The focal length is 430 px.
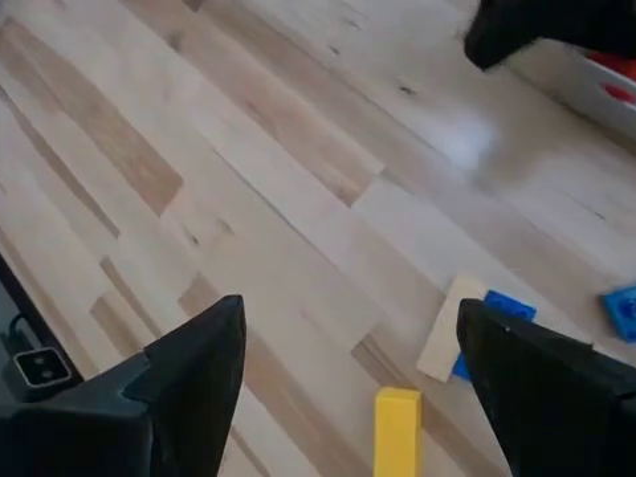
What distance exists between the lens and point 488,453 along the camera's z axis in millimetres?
304

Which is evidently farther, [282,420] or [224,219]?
[224,219]

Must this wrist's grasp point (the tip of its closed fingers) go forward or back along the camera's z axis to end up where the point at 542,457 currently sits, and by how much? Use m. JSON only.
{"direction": "back", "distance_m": 0.035}

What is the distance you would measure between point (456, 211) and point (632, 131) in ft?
0.40

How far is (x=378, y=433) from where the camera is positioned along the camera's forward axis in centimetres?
30.5

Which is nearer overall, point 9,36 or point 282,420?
point 282,420

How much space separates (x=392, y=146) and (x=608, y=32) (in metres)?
0.16

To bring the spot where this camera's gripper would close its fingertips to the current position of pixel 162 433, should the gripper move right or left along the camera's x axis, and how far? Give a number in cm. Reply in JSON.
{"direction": "left", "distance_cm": 3.2}

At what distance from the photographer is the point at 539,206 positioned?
308 mm

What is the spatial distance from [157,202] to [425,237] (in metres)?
0.27

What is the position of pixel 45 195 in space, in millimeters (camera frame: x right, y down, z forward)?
(-316, -50, 492)

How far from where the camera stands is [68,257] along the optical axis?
18.53 inches

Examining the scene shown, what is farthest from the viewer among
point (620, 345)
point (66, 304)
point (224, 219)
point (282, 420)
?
point (66, 304)

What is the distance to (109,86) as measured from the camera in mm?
472

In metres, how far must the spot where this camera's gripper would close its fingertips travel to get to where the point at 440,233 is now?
0.24

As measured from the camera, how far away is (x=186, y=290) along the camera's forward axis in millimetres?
411

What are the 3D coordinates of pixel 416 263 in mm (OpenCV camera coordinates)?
(77, 19, 335)

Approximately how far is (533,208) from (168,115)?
34.8 centimetres

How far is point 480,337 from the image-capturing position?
0.308ft

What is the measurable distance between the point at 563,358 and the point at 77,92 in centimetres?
55.7

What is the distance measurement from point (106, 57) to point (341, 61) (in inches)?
11.07

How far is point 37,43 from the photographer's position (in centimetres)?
52.2

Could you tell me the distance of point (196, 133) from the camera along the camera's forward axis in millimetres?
423

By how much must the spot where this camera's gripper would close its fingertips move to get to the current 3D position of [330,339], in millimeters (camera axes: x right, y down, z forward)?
(1, 64, 245)

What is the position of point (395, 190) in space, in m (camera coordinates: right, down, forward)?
(0.062, -0.039, 0.346)

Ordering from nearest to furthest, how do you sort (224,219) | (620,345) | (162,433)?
(162,433)
(620,345)
(224,219)

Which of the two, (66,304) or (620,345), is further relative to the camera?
(66,304)
